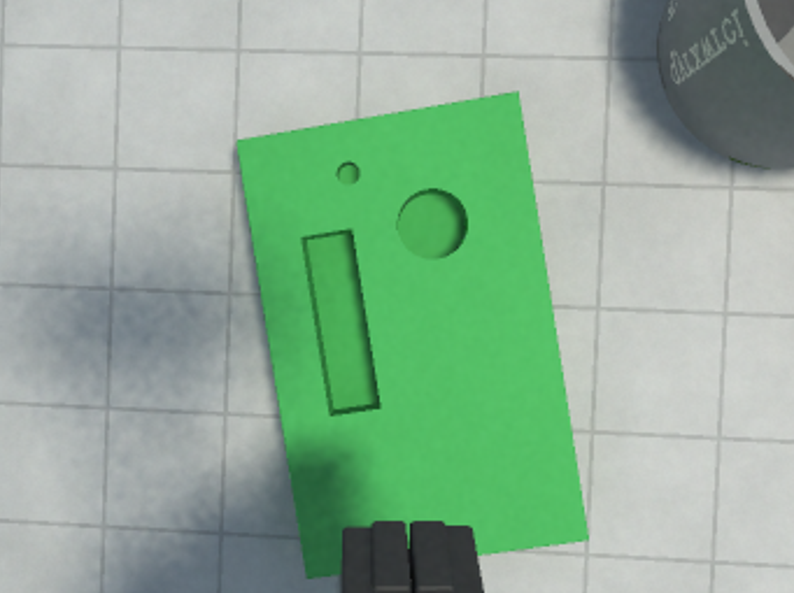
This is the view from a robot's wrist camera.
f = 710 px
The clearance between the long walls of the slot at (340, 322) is 1.9 cm.
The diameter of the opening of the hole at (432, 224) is 2.6 cm.
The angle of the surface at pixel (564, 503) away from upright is 90 degrees.
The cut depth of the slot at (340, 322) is 1.5 cm.
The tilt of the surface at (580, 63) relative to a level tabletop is 0 degrees.
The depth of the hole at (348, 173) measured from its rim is 0.7 cm.
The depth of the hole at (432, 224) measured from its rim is 1.4 cm.
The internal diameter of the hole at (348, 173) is 0.8 cm.
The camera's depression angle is 89 degrees.
